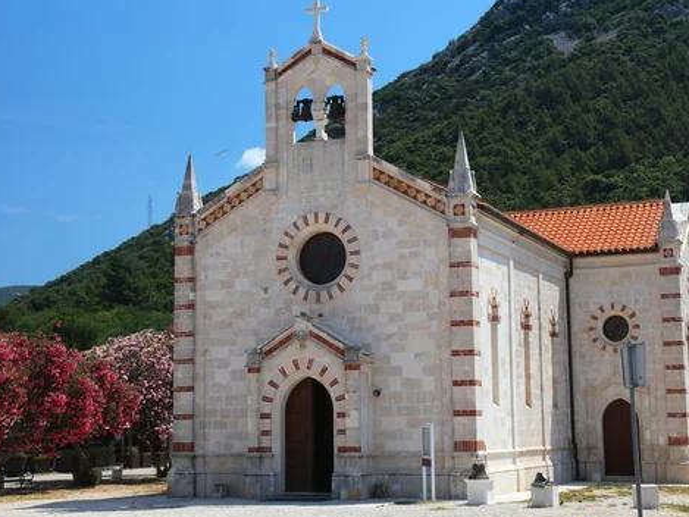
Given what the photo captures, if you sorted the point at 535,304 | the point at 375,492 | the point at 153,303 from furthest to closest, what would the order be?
1. the point at 153,303
2. the point at 535,304
3. the point at 375,492

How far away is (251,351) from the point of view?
94.7ft

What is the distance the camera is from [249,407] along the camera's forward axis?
28710 millimetres

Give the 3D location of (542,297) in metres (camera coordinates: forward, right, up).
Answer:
(33.71, 6.11, -1.20)

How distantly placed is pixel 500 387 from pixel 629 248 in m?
8.15

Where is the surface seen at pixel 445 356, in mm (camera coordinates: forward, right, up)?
(27648, 2562, -2470)

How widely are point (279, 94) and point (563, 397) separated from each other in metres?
13.2

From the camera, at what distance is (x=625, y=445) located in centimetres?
3453

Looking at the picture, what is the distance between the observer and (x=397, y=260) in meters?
28.5

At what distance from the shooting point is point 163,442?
40614 mm

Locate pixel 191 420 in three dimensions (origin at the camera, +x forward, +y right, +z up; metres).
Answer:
(29.94, -4.20, -4.46)

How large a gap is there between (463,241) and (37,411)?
13257 mm

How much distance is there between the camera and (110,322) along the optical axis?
71939mm

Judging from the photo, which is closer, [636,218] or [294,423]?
[294,423]

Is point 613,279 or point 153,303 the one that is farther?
point 153,303

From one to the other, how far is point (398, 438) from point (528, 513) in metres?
5.32

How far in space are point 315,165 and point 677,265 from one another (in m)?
12.3

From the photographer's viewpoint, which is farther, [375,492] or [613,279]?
[613,279]

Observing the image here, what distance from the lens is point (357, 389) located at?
27.6 metres

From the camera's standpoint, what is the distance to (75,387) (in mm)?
32437

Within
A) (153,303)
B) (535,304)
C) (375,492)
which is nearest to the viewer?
(375,492)

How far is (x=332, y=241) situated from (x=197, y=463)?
7.07m

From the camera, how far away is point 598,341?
3527 centimetres
